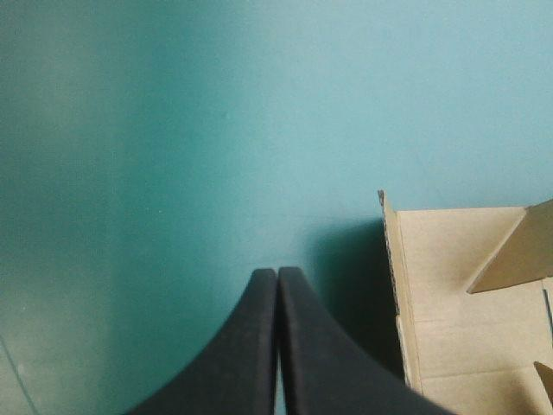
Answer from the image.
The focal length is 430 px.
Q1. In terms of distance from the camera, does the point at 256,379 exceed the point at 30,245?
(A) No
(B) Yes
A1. A

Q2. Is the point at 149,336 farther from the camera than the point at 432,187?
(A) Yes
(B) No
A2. B

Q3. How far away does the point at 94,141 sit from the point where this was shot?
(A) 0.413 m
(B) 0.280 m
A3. B

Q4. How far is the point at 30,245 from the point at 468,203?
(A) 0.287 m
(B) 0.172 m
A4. A

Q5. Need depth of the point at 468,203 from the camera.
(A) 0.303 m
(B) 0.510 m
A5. A

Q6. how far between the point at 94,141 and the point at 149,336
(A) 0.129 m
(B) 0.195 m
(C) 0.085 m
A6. A

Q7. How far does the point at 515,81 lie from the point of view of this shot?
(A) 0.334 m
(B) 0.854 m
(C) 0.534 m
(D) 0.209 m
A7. A

